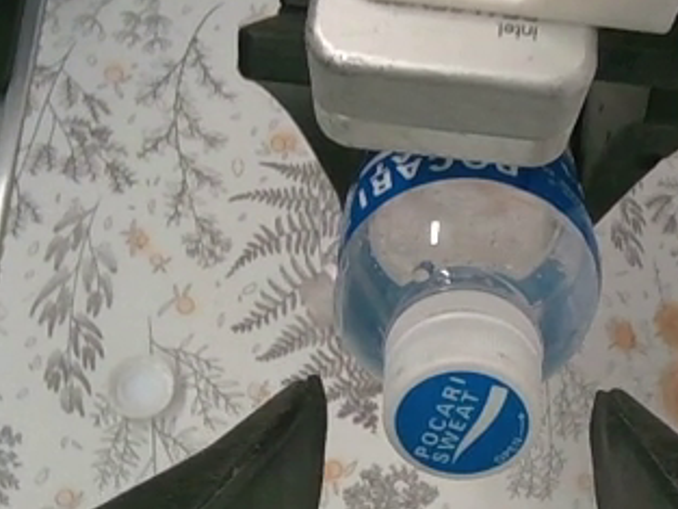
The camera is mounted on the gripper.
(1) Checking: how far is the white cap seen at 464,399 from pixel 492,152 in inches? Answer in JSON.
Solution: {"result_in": 1.8}
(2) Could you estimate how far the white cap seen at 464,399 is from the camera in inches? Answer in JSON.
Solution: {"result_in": 6.0}
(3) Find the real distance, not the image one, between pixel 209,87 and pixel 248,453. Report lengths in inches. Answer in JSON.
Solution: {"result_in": 16.0}
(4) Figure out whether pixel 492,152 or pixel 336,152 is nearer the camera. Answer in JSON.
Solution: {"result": "pixel 492,152"}
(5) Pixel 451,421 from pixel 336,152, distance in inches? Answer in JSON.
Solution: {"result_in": 3.9}
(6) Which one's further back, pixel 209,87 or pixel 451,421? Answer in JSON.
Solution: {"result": "pixel 209,87"}
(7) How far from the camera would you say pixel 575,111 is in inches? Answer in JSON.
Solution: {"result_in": 4.9}
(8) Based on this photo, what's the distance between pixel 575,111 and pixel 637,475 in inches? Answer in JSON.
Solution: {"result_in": 2.2}
